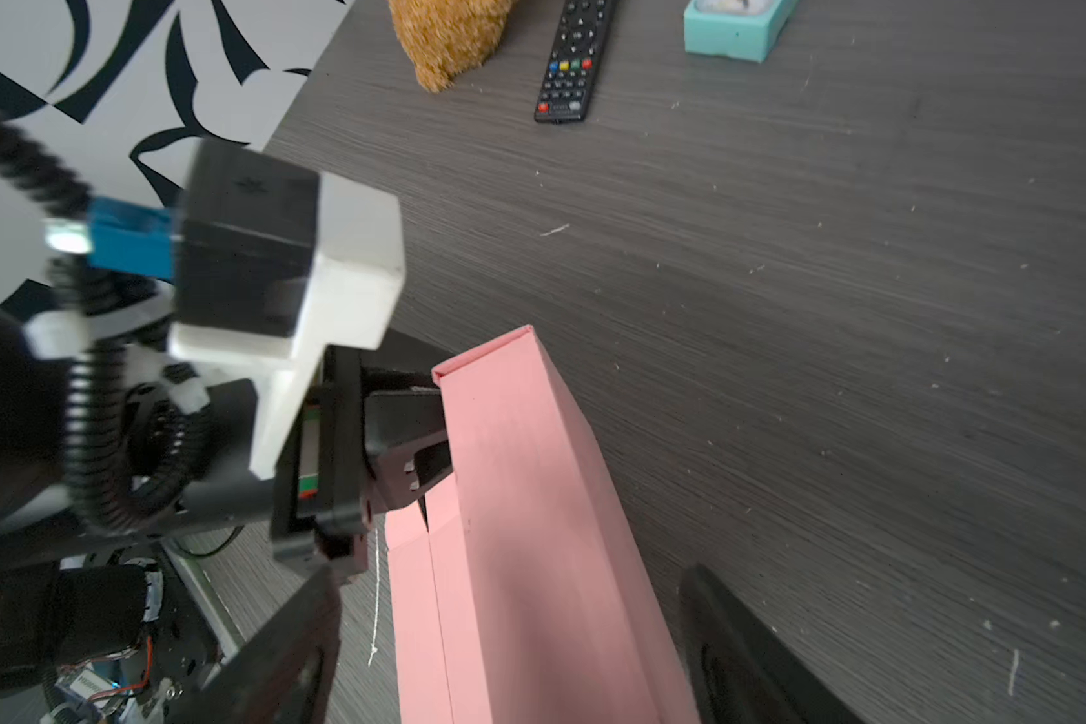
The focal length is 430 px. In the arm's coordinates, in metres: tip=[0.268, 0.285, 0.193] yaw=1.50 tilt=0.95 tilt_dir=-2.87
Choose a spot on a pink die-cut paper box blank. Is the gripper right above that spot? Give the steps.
Pink die-cut paper box blank: pixel (547, 644)
Spot straight below the gripper: (547, 579)
Gap right in the image ≈ 0.000 m
Gap up in the image ≈ -0.013 m
Image right, in the arm's axes = (cos(yaw), sin(yaw)) = (cos(1.50), sin(1.50)) = (0.071, 0.997)
Image up, in the arm's axes = (-sin(yaw), cos(yaw)) = (-0.997, 0.071)
Move = gap right × image right + gap up × image up = 0.000 × (0.071, 0.997) + (-0.013) × (-0.997, 0.071) = (0.013, -0.001) m
Target = tip + move = (0.268, 0.285) + (0.013, -0.001) = (0.281, 0.284) m
Distance to move = √(0.013² + (-0.001)²) = 0.013 m
Lined up (within 0.02 m)? 0.013 < 0.02, so yes
